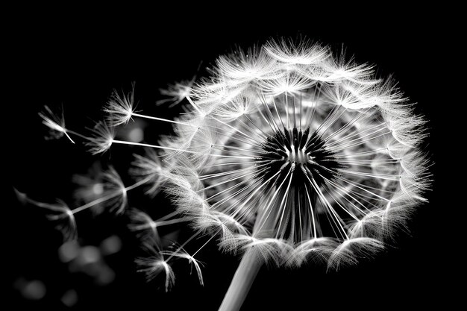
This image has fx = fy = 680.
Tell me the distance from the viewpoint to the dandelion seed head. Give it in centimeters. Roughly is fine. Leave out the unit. 11
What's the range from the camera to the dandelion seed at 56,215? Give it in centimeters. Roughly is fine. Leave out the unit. 11
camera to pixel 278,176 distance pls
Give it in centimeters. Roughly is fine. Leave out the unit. 11
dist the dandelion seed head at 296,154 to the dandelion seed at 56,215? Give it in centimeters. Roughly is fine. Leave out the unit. 4
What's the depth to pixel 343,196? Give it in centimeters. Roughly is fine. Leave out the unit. 12
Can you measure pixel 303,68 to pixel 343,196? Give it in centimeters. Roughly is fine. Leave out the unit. 2
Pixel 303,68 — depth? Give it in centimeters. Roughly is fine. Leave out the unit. 11
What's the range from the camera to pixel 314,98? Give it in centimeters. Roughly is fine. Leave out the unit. 12
